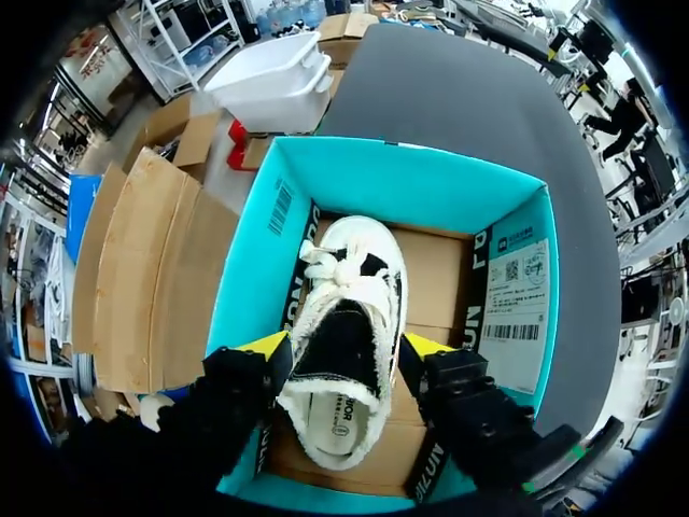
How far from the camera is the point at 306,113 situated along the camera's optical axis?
694 mm

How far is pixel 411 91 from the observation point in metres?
0.351

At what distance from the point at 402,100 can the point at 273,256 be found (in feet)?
1.202

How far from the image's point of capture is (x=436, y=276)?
0.248 meters

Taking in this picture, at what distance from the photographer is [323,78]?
2.125 feet

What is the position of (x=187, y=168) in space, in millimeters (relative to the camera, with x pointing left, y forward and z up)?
(896, 992, 478)

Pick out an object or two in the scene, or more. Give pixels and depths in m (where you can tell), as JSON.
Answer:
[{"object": "shoe", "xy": [347, 312]}, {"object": "shoebox", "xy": [398, 183], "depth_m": 0.181}]

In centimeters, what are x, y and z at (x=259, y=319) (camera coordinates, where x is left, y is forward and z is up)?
(6.7, 16.3, -5.1)

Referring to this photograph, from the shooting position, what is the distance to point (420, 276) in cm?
25.0

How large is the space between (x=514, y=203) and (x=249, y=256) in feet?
0.718

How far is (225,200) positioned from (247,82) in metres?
0.789

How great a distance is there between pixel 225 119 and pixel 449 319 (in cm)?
193.9

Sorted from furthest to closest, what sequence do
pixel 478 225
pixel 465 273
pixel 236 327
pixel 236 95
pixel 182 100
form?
pixel 182 100 → pixel 236 95 → pixel 465 273 → pixel 478 225 → pixel 236 327

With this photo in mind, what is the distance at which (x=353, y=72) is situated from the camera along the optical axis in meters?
0.382

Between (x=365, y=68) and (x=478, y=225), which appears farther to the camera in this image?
(x=365, y=68)

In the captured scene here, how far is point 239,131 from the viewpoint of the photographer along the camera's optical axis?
1110mm

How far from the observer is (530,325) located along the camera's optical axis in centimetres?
12.1

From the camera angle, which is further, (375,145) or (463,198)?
(463,198)
